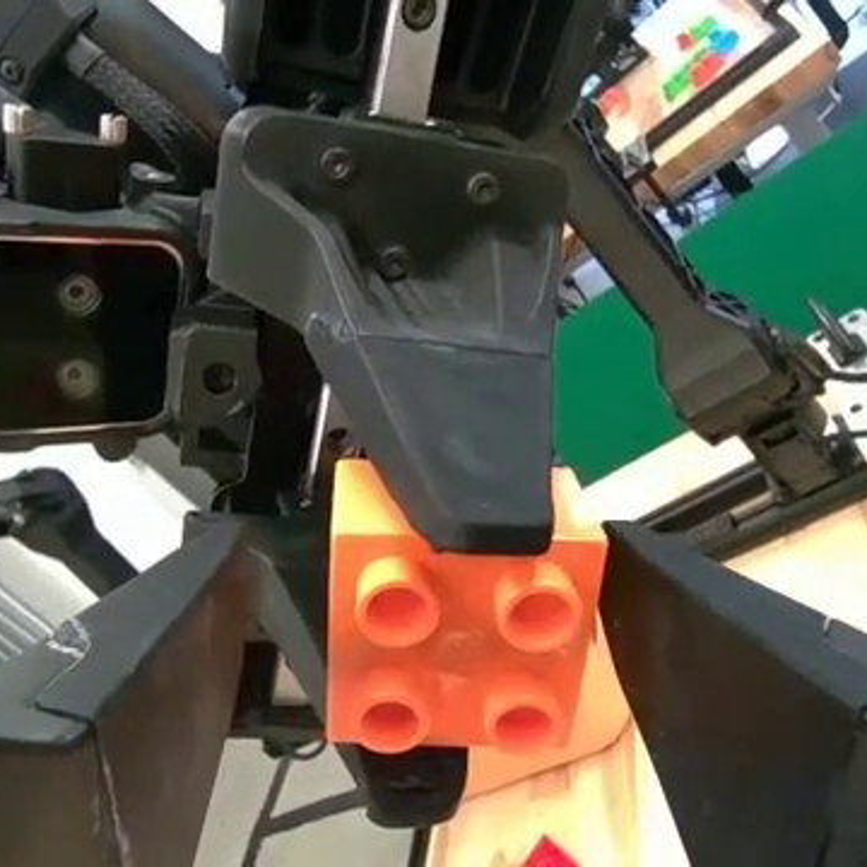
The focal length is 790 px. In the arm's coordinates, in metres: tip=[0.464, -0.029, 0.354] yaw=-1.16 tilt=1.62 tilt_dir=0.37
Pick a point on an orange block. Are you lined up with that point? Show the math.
Orange block: at (458, 627)
Where the gripper would land if it went straight down: (442, 560)
Offset right in the image: about 0.000 m
Offset up in the image: about -0.017 m
Image right, in the arm's axes = (cos(yaw), sin(yaw)) = (cos(-1.16), sin(-1.16)) = (0.399, -0.917)
Image up, in the arm's axes = (-sin(yaw), cos(yaw)) = (0.917, 0.399)
Move = offset right * image right + offset up * image up = 0.000 * (0.399, -0.917) + (-0.017) * (0.917, 0.399) = (-0.016, -0.007) m
New position = tip + move = (0.464, -0.029) + (-0.016, -0.007) = (0.448, -0.036) m
Length of the move = sqrt((-0.016)^2 + (-0.007)^2) = 0.017 m
Lined up (within 0.02 m)? 0.017 < 0.02, so yes
